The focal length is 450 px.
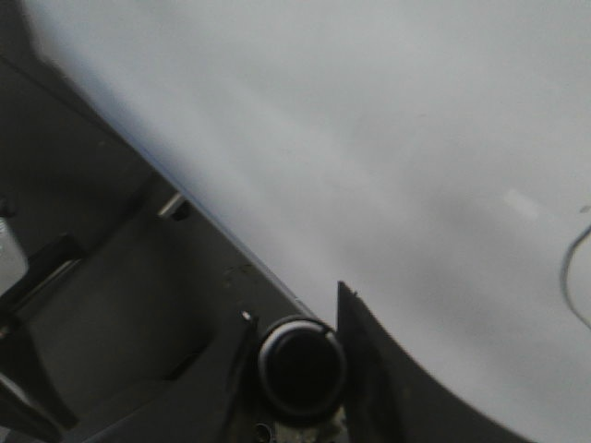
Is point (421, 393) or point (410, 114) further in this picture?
point (410, 114)

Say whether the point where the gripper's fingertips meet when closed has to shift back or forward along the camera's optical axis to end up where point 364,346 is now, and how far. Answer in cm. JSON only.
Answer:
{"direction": "back", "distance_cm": 2.9}

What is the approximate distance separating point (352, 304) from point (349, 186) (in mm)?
231

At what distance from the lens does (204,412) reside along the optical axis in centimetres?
6.8

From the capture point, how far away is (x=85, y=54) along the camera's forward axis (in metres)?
0.572

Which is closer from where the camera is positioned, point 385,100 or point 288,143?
point 385,100

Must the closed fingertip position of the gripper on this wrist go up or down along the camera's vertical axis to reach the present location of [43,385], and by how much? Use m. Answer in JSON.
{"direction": "down", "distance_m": 0.065}

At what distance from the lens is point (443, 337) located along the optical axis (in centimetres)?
34.1

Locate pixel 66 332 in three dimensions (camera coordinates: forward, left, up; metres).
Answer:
(1.282, 0.632, -0.341)

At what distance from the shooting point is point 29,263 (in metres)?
0.263

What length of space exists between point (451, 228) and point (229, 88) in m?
0.212

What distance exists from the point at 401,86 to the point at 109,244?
4.032 feet

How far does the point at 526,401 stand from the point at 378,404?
29.3 cm

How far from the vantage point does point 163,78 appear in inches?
17.97

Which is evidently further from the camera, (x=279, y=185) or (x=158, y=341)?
(x=158, y=341)

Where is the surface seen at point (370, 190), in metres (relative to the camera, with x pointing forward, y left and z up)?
(0.318, -0.055, 0.014)

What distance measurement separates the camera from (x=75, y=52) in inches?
23.20

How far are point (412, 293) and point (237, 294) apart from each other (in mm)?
907

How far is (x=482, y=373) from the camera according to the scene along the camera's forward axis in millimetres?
328

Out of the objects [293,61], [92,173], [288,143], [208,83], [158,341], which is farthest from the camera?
[158,341]

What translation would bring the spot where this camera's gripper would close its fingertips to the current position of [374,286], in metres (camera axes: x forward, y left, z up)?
(0.260, -0.065, -0.031)

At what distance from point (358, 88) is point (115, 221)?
1.123 meters

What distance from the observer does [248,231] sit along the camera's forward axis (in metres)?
0.505

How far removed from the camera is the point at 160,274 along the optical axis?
1.266m

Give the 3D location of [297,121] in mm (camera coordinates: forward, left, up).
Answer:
(338, -4, 67)

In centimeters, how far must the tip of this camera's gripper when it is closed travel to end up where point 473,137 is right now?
16.9

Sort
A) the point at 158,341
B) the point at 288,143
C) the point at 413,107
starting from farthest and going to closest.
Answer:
the point at 158,341, the point at 288,143, the point at 413,107
